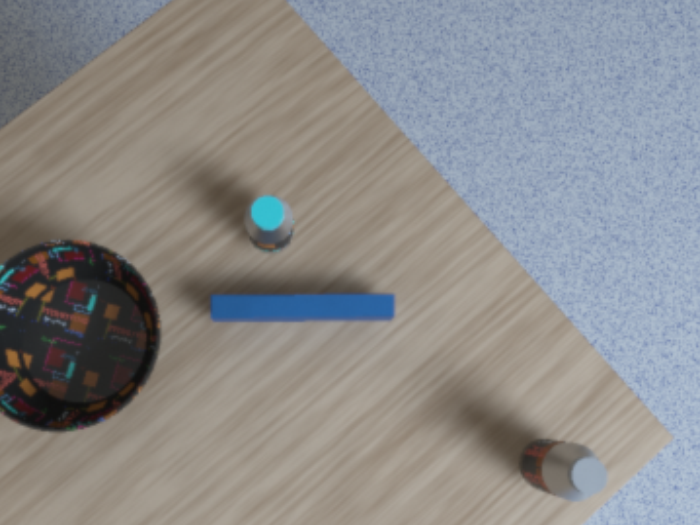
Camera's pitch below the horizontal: 80°
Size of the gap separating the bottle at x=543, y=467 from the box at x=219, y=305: 7.2 inches
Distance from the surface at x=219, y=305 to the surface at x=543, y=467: 13.1 inches
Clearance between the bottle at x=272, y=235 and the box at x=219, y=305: 1.9 inches
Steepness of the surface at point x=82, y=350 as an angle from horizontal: 0°
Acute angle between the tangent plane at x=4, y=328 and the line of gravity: 22°
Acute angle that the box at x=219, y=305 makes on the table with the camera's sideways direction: 1°
